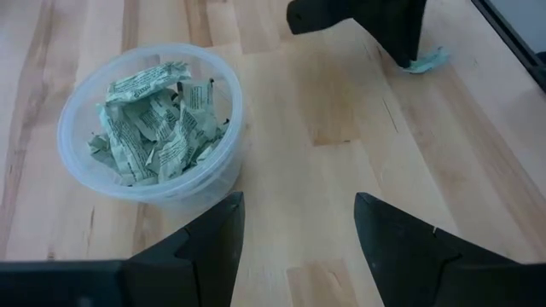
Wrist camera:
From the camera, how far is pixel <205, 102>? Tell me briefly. About 183 millimetres from the camera.
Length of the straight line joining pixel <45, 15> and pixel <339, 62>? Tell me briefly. Looks like 350 millimetres.
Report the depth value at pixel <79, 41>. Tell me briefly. Somewhere near 306 millimetres.
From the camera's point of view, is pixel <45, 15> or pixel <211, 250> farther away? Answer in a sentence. Pixel <45, 15> is more distant.
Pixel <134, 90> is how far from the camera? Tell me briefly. Close to 170 millimetres.
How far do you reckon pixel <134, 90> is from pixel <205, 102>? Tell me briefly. Close to 43 millimetres.
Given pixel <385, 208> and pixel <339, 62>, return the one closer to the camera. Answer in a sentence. Pixel <385, 208> is nearer.
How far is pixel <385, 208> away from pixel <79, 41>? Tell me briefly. Close to 365 millimetres.
